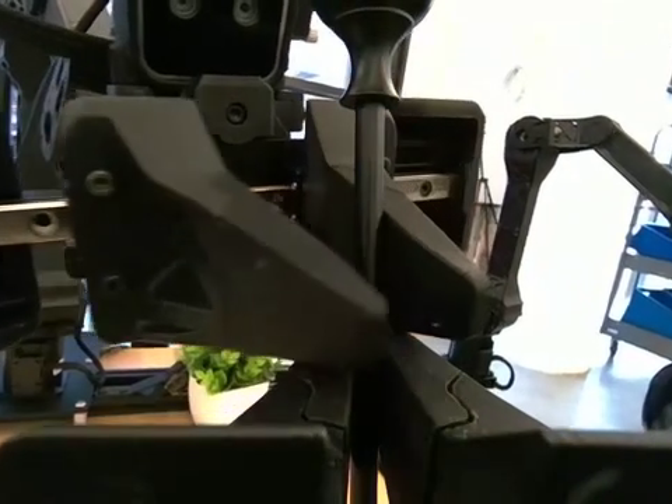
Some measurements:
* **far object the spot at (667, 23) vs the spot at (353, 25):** the spot at (667, 23)
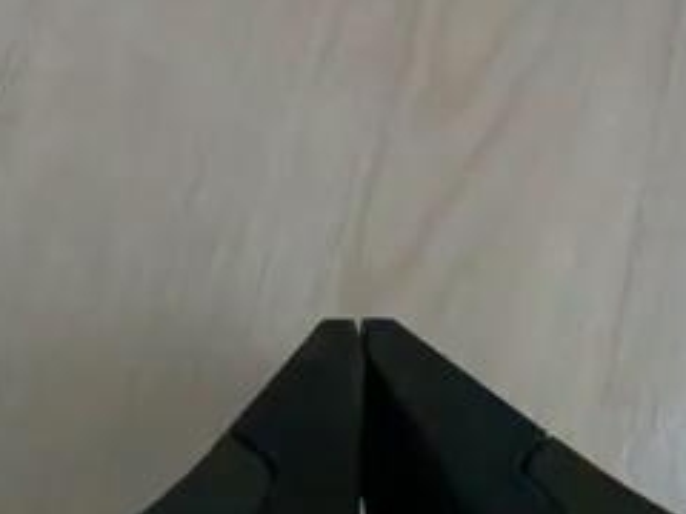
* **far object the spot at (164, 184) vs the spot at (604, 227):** the spot at (604, 227)
